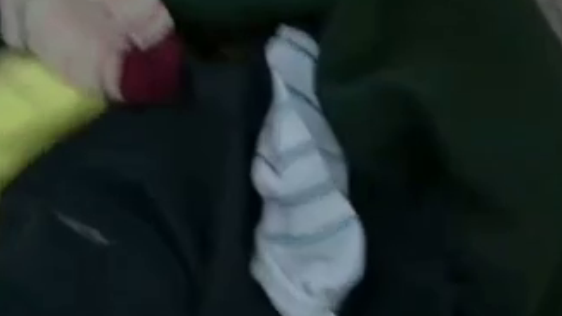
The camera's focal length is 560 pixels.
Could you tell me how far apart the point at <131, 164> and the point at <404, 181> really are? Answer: 5.3 inches.
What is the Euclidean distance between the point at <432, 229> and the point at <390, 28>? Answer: 4.0 inches.
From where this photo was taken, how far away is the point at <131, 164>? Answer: 11.3 inches.
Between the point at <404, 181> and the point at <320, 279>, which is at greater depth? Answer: The point at <404, 181>.
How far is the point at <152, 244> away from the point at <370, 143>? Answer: 4.4 inches.
